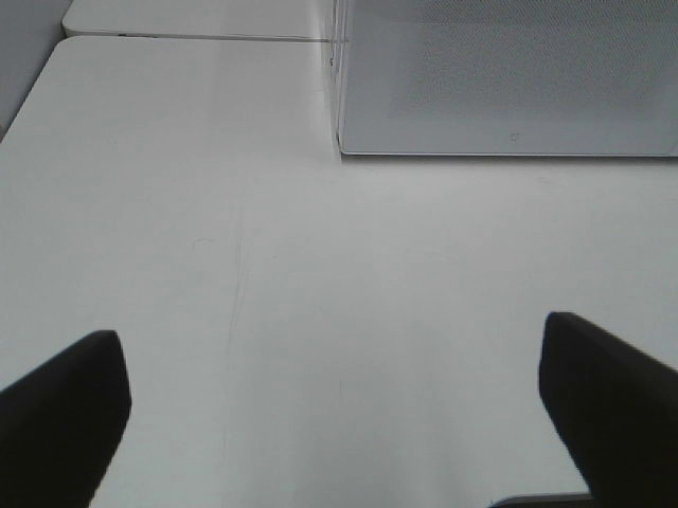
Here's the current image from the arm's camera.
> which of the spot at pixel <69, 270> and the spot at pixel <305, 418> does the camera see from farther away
spot at pixel <69, 270>
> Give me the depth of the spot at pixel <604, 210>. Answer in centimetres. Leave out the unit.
50.9
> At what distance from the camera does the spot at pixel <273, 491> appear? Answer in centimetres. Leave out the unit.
32.9
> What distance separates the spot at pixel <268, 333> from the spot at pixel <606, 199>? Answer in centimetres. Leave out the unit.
35.5
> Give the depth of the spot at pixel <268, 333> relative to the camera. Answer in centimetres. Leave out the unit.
40.4
